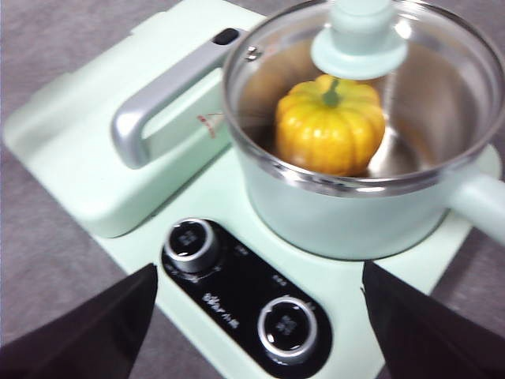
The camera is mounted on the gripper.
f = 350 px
Prompt: Tell me whether the yellow-orange pumpkin at (331,125) is above or below the gripper axis in the wrist view, and how far.
[A] 2.5 cm down
[B] 2.5 cm up
Response: B

Prompt: Is the gripper currently to the right of the yellow-orange pumpkin at (331,125), so that it must move left?
[A] No
[B] Yes
Response: A

Prompt: I need the approach-axis distance from the fingertips to the yellow-orange pumpkin at (331,125).
[A] 61.1 cm
[B] 13.6 cm
[C] 37.1 cm
[D] 22.5 cm
Response: B

